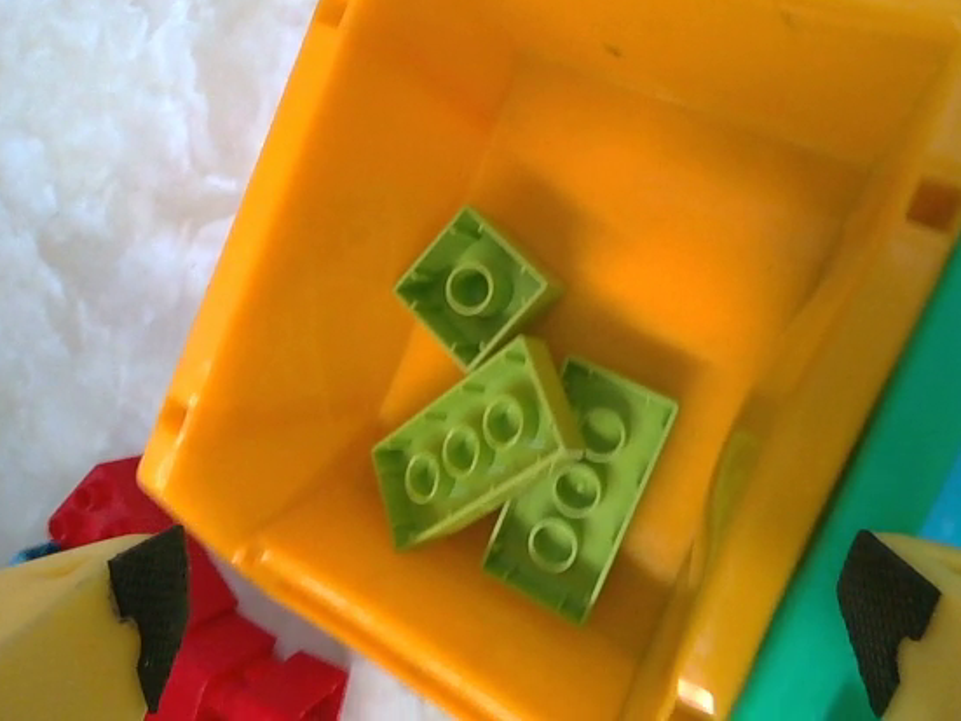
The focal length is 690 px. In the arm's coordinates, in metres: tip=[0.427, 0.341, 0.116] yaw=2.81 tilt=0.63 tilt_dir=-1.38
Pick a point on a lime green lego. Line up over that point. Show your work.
Lime green lego: at (560, 533)
Where the gripper would land: (627, 475)
Error right in the picture ≈ -0.018 m
Error up in the picture ≈ -0.016 m
Picture right, in the arm's axes = (cos(yaw), sin(yaw)) = (cos(2.81), sin(2.81)) = (-0.946, 0.326)
Picture up, in the arm's axes = (-sin(yaw), cos(yaw)) = (-0.326, -0.946)
Move = error right · picture right + error up · picture up = -0.018 · (-0.946, 0.326) + (-0.016) · (-0.326, -0.946) = (0.022, 0.009) m
Goal = tip + move = (0.427, 0.341) + (0.022, 0.009) = (0.449, 0.350) m
Length of the move = √(0.022² + 0.009²) = 0.024 m
Lined up before the move (within 0.02 m)? 0.024 ≥ 0.02, so no
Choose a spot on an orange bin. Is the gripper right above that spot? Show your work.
Orange bin: at (735, 123)
Where the gripper would land: (627, 475)
Error right in the picture ≈ 0.030 m
Error up in the picture ≈ 0.092 m
Picture right, in the arm's axes = (cos(yaw), sin(yaw)) = (cos(2.81), sin(2.81)) = (-0.946, 0.326)
Picture up, in the arm's axes = (-sin(yaw), cos(yaw)) = (-0.326, -0.946)
Move = error right · picture right + error up · picture up = 0.030 · (-0.946, 0.326) + 0.092 · (-0.326, -0.946) = (-0.058, -0.077) m
Goal = tip + move = (0.427, 0.341) + (-0.058, -0.077) = (0.369, 0.264) m
Length of the move = √((-0.058)² + (-0.077)²) = 0.096 m
Lined up (within 0.02 m)? 0.096 ≥ 0.02, so no
